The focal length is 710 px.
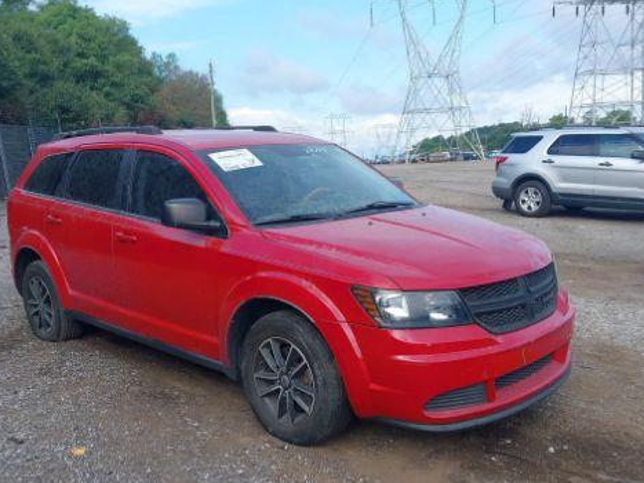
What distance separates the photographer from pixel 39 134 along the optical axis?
79.6 ft

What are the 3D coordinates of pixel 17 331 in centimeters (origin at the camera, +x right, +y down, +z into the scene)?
(-276, 82, 636)

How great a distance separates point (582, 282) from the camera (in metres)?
8.31

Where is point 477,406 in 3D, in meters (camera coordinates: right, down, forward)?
(0.79, 0.84, 3.61)

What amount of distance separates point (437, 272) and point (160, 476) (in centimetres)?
178

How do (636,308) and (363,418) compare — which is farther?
(636,308)

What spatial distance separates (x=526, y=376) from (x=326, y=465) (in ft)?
3.89

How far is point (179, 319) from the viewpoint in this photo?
4.57 m

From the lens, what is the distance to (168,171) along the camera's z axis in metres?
4.81

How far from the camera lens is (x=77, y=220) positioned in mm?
5408

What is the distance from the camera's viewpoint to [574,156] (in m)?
13.6

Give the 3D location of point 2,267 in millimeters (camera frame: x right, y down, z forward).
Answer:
(-4441, 354, 9750)

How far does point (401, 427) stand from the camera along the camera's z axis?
3625 millimetres

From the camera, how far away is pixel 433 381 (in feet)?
11.4

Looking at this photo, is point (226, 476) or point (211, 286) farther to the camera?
point (211, 286)

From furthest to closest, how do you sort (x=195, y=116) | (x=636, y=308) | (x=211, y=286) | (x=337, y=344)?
(x=195, y=116)
(x=636, y=308)
(x=211, y=286)
(x=337, y=344)

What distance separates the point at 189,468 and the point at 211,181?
5.78 ft

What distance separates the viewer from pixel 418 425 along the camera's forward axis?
3566 millimetres

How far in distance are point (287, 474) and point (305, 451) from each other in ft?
0.81

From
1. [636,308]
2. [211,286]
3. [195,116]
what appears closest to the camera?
[211,286]

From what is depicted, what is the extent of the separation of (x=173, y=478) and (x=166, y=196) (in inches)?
75.8

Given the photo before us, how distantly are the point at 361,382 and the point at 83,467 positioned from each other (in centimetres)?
156

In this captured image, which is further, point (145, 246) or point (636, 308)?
point (636, 308)
